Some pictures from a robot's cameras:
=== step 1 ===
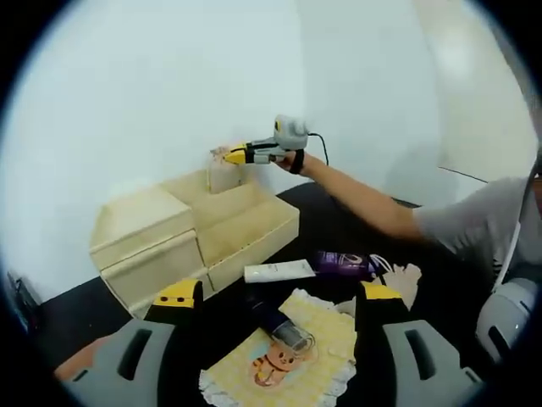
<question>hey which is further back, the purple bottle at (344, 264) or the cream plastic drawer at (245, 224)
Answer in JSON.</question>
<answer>{"result": "cream plastic drawer"}</answer>
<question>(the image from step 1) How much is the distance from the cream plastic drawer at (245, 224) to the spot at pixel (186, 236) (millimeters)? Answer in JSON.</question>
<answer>{"result_mm": 163}</answer>
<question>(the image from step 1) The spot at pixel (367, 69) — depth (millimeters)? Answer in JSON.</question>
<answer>{"result_mm": 434}</answer>
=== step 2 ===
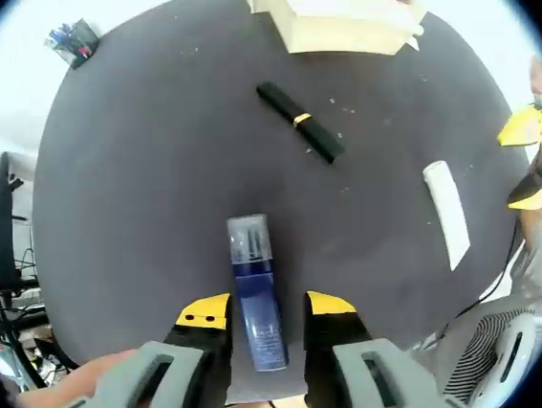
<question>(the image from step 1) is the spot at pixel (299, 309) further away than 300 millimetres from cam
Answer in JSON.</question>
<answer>{"result": false}</answer>
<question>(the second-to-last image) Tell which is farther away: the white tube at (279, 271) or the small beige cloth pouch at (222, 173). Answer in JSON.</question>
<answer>{"result": "small beige cloth pouch"}</answer>
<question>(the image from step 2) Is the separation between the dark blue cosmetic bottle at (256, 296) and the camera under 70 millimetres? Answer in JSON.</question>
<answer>{"result": false}</answer>
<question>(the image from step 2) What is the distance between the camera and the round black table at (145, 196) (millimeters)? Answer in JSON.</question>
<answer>{"result_mm": 160}</answer>
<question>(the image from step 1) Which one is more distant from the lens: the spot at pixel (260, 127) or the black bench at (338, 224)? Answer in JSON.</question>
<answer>{"result": "spot at pixel (260, 127)"}</answer>
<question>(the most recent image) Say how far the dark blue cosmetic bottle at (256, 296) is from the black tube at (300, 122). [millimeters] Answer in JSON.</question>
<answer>{"result_mm": 136}</answer>
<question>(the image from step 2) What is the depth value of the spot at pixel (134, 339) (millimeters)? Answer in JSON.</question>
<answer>{"result_mm": 138}</answer>
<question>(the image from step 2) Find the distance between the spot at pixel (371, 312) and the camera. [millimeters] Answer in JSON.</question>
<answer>{"result_mm": 143}</answer>
